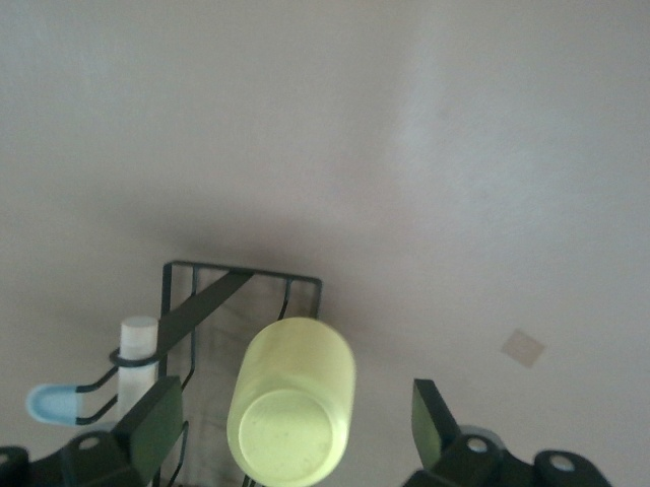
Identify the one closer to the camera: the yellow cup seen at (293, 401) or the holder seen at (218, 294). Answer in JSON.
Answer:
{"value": "yellow cup"}
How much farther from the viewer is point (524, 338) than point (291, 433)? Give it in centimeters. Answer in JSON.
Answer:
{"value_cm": 13.4}
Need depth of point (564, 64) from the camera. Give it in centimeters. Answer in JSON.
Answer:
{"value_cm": 29.3}
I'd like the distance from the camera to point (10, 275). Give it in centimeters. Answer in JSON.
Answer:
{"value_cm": 34.5}
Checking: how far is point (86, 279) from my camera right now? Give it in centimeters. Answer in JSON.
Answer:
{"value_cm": 34.1}
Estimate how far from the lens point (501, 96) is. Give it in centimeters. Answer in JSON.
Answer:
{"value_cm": 29.9}
